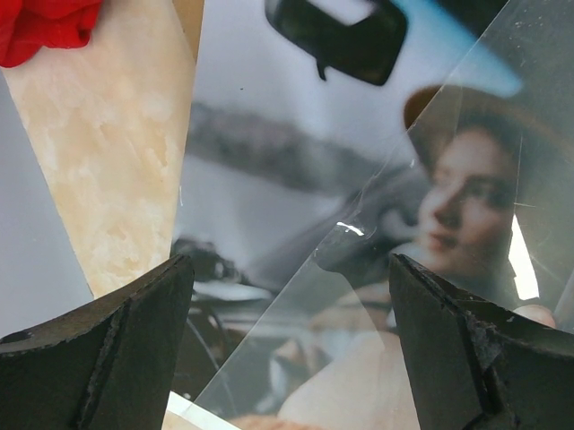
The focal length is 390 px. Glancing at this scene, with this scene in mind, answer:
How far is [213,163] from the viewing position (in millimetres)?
167

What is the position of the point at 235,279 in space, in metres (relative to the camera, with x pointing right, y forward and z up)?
(-0.024, 0.180, -0.030)

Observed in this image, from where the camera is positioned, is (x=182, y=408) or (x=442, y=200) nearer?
(x=442, y=200)

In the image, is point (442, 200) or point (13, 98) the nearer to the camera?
point (442, 200)

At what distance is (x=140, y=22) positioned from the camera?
0.164 meters

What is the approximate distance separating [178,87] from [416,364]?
14.0 centimetres

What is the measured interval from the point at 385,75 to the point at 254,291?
106 mm

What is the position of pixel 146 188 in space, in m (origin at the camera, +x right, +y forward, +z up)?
(-0.068, 0.187, 0.013)

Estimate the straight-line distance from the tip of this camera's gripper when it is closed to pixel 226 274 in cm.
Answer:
4.4

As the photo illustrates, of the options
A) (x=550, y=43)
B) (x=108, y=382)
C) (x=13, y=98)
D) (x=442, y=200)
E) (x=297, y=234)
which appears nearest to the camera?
(x=108, y=382)

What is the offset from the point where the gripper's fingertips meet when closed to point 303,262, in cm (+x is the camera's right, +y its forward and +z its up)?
(0.6, 1.5, -0.1)

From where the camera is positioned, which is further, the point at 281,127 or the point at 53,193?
the point at 53,193

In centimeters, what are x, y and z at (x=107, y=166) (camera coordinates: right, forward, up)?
(-9.0, 19.3, 2.4)

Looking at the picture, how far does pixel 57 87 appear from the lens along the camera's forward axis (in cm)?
19.1

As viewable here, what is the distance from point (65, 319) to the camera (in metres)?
0.087

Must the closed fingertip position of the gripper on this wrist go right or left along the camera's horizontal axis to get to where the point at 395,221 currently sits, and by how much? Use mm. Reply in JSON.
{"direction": "right", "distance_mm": 40}

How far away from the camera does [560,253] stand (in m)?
0.129

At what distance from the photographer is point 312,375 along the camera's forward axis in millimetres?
179

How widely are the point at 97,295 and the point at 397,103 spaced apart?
19.1cm

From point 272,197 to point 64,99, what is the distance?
0.120 m

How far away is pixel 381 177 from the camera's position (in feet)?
0.470

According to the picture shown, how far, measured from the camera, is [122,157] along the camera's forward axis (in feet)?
0.617

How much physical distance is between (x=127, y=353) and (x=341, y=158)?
0.318 feet

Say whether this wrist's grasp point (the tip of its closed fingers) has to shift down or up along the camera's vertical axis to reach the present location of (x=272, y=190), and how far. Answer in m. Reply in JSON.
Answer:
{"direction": "up", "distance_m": 0.030}

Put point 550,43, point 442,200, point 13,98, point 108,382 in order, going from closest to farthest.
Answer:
point 108,382
point 550,43
point 442,200
point 13,98

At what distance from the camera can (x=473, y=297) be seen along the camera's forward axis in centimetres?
10.1

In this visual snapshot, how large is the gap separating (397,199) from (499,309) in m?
0.059
